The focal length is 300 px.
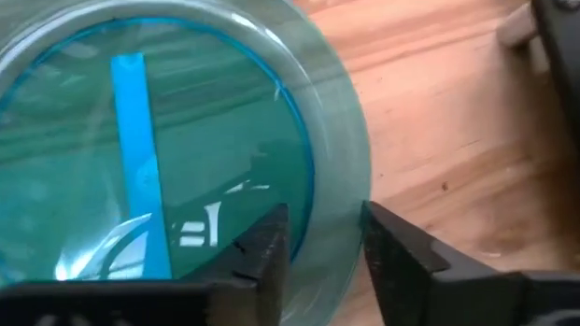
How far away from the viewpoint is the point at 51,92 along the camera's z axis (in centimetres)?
11.2

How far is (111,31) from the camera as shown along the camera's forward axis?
11.3cm

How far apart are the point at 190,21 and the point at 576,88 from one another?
135 millimetres

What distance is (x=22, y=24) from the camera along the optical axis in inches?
4.36

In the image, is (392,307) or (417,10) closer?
(392,307)

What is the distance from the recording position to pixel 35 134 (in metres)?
0.112

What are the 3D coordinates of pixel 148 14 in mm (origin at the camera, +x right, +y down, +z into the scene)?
(-52, -55, 113)

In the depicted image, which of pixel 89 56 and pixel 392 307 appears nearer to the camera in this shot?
pixel 392 307

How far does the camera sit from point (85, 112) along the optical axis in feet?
0.370

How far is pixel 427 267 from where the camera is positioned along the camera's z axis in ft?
0.201

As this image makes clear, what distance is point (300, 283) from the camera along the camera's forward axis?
111mm

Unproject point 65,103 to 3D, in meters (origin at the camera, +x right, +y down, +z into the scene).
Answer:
(-0.082, -0.022, 0.113)

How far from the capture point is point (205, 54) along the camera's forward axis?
0.377 feet

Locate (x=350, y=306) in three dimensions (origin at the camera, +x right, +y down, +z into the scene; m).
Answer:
(0.023, 0.054, 0.113)

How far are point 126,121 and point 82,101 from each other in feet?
0.058

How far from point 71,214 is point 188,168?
45mm

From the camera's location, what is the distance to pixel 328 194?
11.3cm

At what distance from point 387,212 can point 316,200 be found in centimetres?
2.8

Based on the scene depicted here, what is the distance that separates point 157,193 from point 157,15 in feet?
0.217

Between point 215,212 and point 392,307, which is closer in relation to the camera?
point 392,307

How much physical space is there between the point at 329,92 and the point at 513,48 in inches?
3.00
